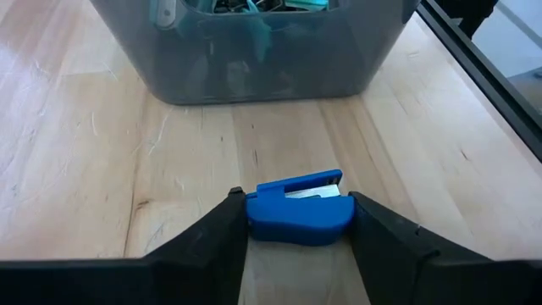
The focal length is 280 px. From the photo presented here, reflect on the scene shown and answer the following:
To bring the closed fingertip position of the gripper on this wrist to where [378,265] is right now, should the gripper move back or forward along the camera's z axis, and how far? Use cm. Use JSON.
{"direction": "back", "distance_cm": 3.1}

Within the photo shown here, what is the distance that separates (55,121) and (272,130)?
0.104m

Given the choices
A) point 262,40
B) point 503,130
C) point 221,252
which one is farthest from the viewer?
point 503,130

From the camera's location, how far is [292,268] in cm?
9.9

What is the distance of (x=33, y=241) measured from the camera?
0.100 m

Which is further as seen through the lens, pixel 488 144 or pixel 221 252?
pixel 488 144

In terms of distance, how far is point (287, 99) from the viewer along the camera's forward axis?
0.143 metres

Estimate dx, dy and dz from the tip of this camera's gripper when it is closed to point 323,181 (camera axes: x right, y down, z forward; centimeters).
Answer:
(0.9, -0.9, -0.5)

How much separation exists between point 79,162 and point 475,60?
225mm

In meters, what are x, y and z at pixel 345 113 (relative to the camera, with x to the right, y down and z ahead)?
(0.036, -0.021, 0.140)

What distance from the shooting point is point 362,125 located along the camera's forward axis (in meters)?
0.136

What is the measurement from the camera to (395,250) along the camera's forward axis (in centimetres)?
6.9

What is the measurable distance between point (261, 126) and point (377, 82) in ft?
0.237

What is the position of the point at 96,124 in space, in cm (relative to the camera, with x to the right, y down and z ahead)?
(-8.4, -1.5, 13.0)

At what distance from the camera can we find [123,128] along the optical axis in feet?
0.424

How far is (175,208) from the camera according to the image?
4.31 inches

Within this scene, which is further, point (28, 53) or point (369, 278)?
point (28, 53)

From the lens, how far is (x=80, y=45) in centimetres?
16.0

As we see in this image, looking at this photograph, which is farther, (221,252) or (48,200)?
(48,200)

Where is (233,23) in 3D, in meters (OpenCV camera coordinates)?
(-0.014, -0.047, 0.097)

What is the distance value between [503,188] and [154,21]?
0.519 feet

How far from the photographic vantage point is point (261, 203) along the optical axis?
95 mm

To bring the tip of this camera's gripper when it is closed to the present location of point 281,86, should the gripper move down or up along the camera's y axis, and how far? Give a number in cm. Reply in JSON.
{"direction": "up", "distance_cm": 5.2}

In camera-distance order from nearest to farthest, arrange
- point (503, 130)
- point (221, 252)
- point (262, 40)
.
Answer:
point (221, 252) < point (262, 40) < point (503, 130)

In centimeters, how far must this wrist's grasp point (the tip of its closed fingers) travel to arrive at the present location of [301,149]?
2.8

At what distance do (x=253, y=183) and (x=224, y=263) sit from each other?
4.9cm

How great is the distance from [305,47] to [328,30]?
0.037 ft
